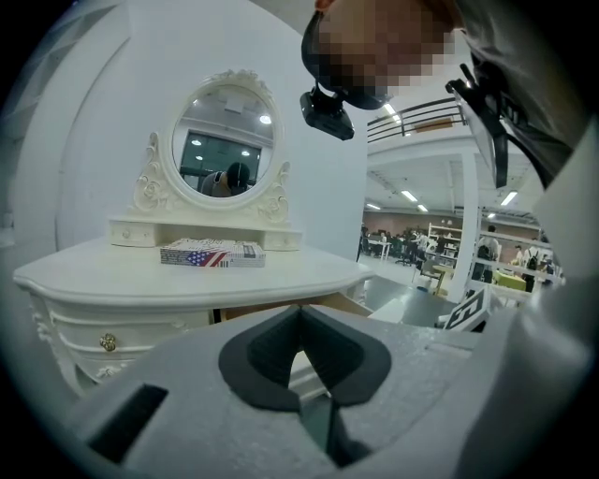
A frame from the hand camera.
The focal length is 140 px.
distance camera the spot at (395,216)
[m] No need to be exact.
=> Approximately 4.49 metres
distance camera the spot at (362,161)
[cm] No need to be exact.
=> Approximately 103 centimetres
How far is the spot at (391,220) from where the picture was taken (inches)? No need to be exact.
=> Approximately 179 inches
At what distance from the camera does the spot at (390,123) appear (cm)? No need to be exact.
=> Approximately 248 centimetres
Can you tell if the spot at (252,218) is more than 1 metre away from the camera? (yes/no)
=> No
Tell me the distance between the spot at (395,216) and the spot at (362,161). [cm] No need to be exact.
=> Approximately 453 centimetres
